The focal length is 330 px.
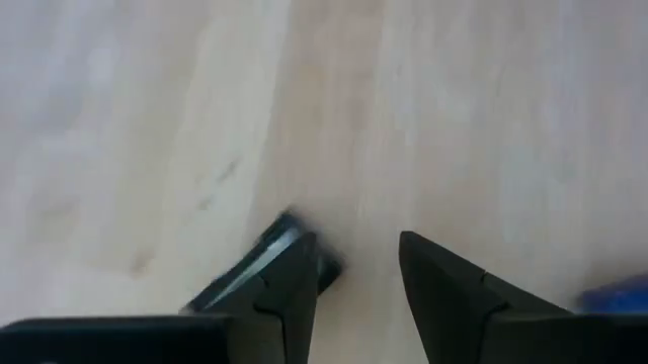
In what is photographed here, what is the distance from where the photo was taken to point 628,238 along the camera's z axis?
0.413ft

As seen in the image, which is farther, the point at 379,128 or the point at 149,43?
the point at 149,43

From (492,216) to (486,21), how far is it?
0.090 meters

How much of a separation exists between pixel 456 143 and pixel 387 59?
0.051m

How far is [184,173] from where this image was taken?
15.6 cm

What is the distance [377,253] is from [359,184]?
0.030 meters

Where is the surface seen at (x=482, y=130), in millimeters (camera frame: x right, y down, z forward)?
(67, -24, 141)

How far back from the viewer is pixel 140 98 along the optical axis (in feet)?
0.550

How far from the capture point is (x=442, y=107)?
14.5 centimetres

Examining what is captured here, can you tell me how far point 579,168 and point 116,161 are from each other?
211 millimetres

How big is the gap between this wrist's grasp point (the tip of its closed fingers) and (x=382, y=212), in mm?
35

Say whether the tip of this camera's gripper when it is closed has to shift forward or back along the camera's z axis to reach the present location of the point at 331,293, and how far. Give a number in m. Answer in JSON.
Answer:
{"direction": "forward", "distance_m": 0.028}

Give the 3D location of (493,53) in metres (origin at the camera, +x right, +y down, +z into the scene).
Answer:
(0.075, -0.060, 0.147)

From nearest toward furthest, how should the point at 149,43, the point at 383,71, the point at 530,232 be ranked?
the point at 530,232 → the point at 383,71 → the point at 149,43

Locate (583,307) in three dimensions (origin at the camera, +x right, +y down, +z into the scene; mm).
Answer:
(97, 46, 123)

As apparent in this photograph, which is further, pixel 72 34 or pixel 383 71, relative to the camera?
pixel 72 34

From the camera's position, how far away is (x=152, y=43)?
0.173 metres

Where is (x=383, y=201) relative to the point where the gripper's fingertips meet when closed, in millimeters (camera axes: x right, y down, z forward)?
(14, -12, 32)

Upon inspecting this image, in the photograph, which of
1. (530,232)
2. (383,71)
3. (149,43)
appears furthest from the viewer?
(149,43)

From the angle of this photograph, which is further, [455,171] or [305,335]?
[455,171]

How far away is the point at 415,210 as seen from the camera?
0.139 metres

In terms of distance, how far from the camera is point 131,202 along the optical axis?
0.157m

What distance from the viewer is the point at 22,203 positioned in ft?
0.543

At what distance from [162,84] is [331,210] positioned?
11.0 cm

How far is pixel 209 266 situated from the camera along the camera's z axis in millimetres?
146

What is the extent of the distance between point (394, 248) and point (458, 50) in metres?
0.095

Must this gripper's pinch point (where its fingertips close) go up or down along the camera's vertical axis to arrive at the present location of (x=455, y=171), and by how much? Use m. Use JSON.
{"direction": "up", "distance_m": 0.025}
